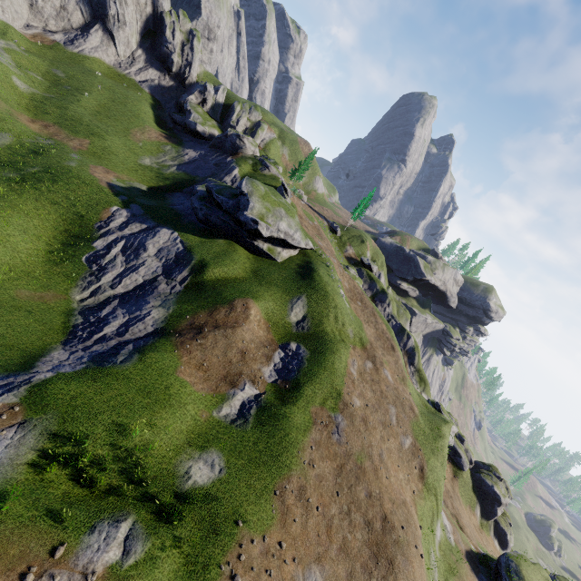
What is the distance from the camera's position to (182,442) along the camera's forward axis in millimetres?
17094

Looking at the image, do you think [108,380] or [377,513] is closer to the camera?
[108,380]

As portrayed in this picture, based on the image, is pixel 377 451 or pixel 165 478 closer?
pixel 165 478

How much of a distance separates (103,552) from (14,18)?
243ft

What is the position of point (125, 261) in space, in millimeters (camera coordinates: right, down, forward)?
(-16892, -2932, 29781)

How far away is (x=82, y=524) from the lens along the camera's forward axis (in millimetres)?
11727

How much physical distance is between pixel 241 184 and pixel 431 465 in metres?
34.3

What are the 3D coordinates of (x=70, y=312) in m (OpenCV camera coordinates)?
(-18.38, 1.86, 24.25)

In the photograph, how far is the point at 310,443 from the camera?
67.0 feet

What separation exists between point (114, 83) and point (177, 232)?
41362mm

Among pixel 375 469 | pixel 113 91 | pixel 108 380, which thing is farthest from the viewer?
pixel 113 91

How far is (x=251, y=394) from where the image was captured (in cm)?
2238

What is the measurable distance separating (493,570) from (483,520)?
1647 centimetres

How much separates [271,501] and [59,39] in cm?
7616

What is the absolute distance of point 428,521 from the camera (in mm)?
23281

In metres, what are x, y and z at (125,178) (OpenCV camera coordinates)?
(-23.06, -15.69, 40.66)

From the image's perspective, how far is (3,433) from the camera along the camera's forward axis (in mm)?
13352

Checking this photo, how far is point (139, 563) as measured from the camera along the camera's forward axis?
11477 millimetres

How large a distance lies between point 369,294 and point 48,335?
44992 millimetres

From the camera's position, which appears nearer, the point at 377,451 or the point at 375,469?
the point at 375,469

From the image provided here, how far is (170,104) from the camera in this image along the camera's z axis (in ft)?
195

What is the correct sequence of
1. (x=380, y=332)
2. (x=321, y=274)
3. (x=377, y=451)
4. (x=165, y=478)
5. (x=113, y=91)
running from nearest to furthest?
(x=165, y=478), (x=377, y=451), (x=321, y=274), (x=380, y=332), (x=113, y=91)

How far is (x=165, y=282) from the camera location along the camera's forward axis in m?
29.3
